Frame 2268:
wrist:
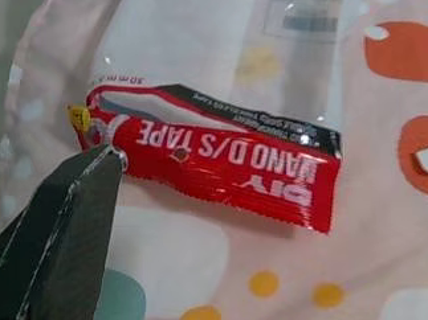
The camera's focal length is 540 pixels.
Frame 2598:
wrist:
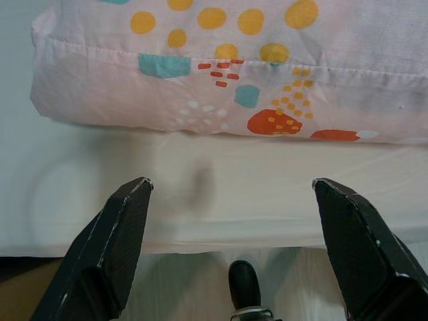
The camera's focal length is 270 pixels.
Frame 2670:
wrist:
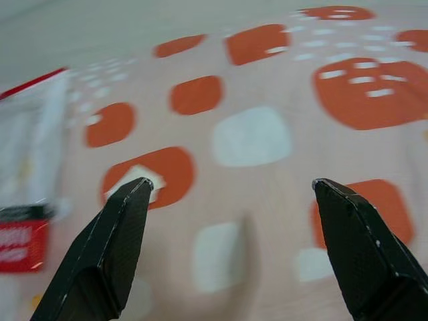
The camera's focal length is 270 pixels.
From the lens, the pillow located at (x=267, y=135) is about 204 millimeters away.
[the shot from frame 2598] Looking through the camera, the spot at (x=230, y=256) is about 661 millimeters away.
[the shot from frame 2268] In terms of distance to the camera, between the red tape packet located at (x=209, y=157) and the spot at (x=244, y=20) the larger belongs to the spot at (x=244, y=20).
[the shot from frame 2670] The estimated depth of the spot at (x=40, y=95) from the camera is 246 millimeters.
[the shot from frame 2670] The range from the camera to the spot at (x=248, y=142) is 204 millimeters.
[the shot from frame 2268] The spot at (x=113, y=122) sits 240 millimeters from the camera.
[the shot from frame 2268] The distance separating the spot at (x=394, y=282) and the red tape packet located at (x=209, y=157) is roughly 100 millimeters.
